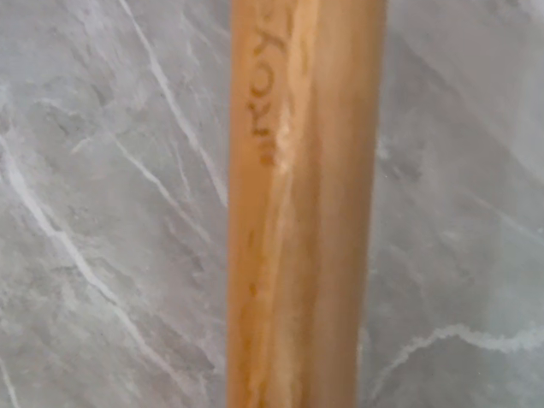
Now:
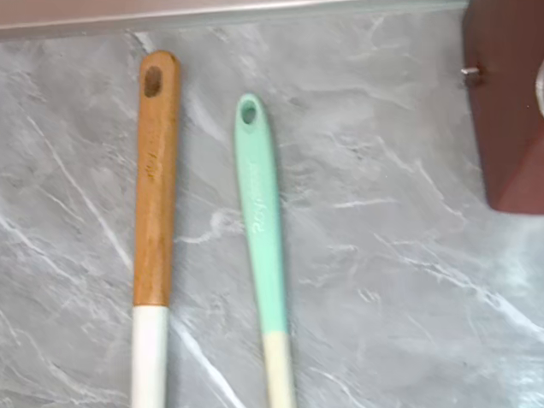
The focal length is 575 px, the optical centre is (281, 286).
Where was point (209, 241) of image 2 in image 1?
[531, 353]
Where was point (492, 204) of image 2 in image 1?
out of view
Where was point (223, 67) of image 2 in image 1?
out of view
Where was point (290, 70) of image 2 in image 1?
out of view
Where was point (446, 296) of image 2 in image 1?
out of view
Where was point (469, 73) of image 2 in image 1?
out of view
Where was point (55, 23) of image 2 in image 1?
out of view
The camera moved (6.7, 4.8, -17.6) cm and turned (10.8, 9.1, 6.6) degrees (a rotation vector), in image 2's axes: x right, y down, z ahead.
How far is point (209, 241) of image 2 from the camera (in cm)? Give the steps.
Same point in image 1: (531, 353)
Lens distortion: small
With the camera's turn undone = (531, 353) rotated by (-10.8, -9.1, -6.6) degrees = (447, 436)
Disparity in x = 447 - 209 = 238 px
Pixels from centre = 447 - 281 = 166 px
Depth = (focal length * move right - pixels from centre * move ahead) / disparity = (575 * 6.7 - 166 * (-17.6)) / 238 = (3852.5 - (-2921.6)) / 238 = 6774.1 / 238 = 28.5 cm
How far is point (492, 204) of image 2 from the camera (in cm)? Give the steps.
Same point in image 1: out of view, so can't triangulate
Depth ≈ 26.3 cm
